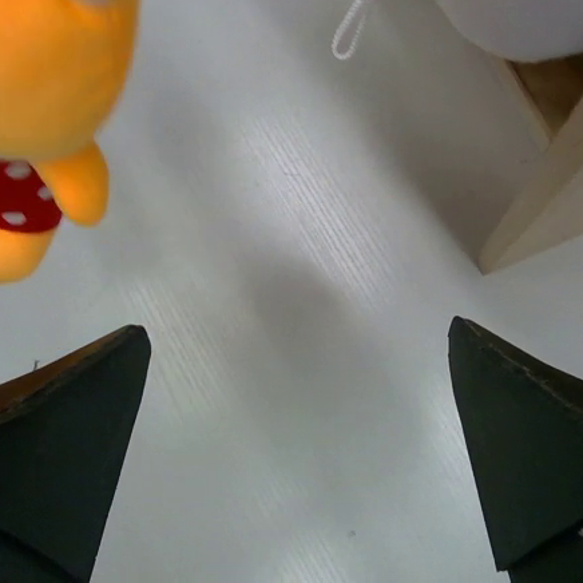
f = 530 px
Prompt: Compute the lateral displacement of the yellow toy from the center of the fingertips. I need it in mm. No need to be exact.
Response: 76 mm left

